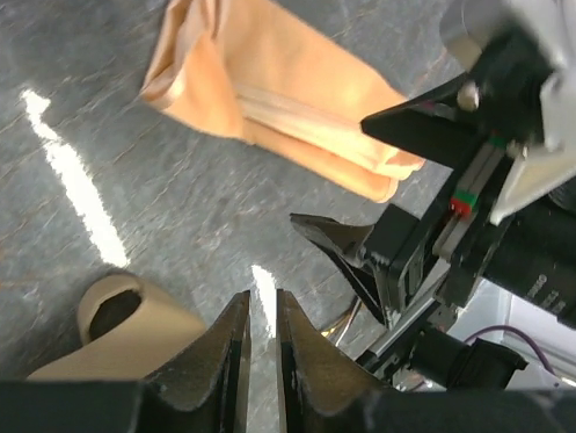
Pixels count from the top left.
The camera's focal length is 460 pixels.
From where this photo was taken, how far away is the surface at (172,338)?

0.267 m

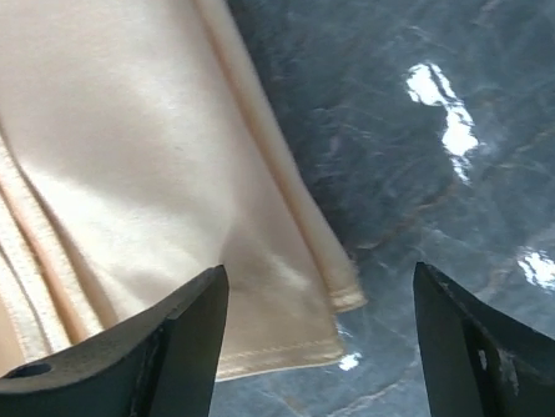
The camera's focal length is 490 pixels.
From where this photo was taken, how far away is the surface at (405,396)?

0.171 m

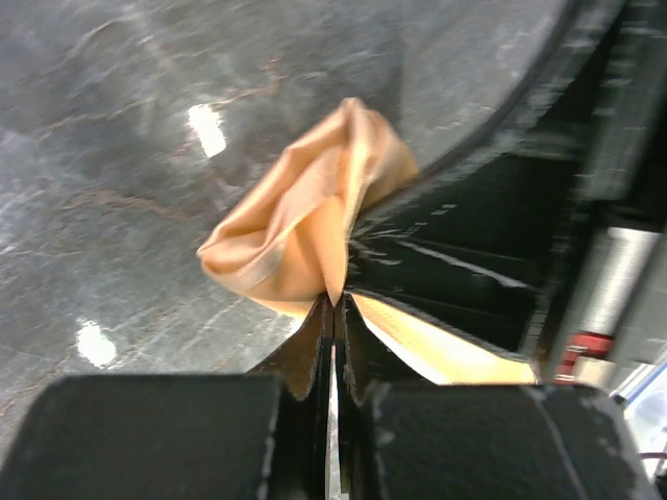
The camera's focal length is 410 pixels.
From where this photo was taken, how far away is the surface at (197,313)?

0.151 m

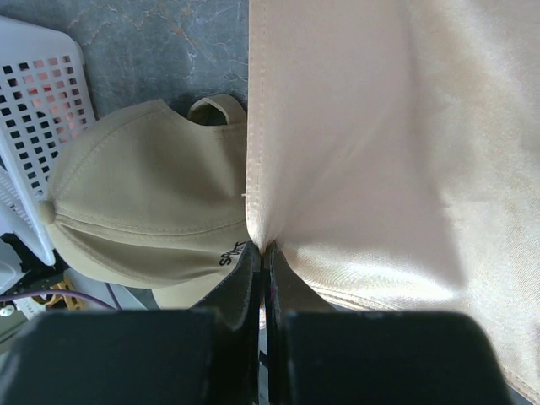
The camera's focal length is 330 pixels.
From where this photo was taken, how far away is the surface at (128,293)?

0.539 m

